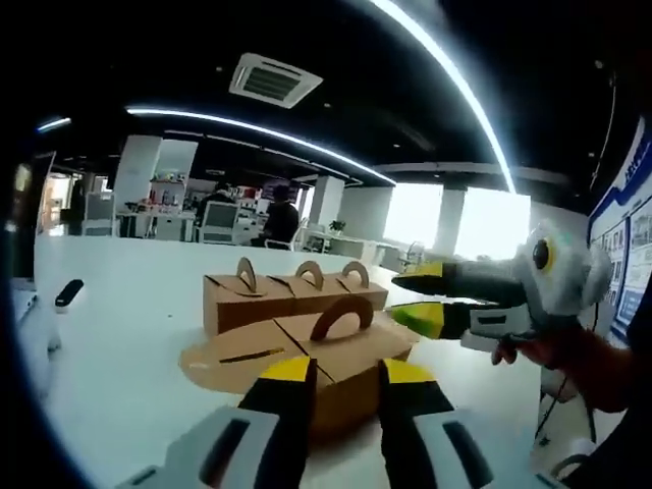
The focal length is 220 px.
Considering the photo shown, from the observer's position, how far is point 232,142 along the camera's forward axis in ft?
12.18

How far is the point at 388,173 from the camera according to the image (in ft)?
15.90

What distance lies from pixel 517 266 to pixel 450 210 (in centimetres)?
474.9

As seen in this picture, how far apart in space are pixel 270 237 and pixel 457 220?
3.77 m

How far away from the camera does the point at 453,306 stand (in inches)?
6.19

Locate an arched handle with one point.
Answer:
(341,317)

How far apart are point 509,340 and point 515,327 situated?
0.01 metres

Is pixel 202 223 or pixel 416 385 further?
pixel 202 223

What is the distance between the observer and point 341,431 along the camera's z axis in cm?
15.1

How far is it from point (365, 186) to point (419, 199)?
1.62 meters

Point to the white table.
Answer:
[122, 347]

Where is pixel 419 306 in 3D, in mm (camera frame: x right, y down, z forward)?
(62, 35, 165)

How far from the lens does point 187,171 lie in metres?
2.71

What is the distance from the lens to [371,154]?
3983mm

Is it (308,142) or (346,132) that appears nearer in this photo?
(346,132)

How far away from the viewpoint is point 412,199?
483.7 centimetres

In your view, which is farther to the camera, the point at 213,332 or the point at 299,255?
the point at 299,255

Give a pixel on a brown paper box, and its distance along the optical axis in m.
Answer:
[351, 357], 0.149 m

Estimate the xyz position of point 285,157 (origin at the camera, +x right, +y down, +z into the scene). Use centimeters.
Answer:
(-138.2, -257.3, 466.8)

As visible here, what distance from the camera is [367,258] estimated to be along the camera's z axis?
4309 mm
